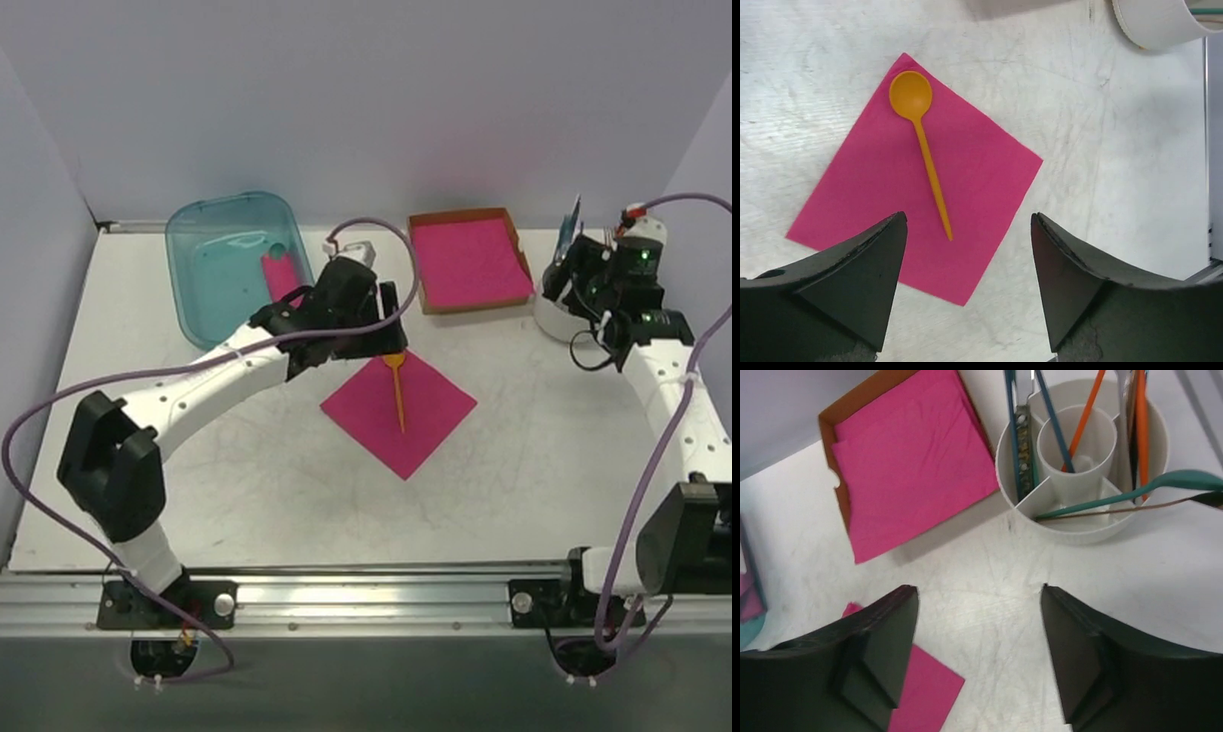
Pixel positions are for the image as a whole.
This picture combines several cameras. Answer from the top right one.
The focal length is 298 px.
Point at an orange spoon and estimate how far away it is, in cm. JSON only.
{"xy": [911, 93], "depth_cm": 28.4}
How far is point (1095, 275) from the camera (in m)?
0.072
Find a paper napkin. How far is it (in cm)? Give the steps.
Pixel: (981, 196)
Endpoints: (843, 143), (1001, 241)
Span in the image = sqrt((1001 - 843)^2 + (241 - 143)^2) = 186 px
Physical span: about 20.2 cm
Distance from the camera = focal length * physical span / span in the image = 298 * 20.2 / 186 = 32.4 cm
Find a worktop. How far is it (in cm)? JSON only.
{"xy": [1117, 188], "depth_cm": 43.0}
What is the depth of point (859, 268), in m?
0.090
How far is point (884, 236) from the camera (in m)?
0.113
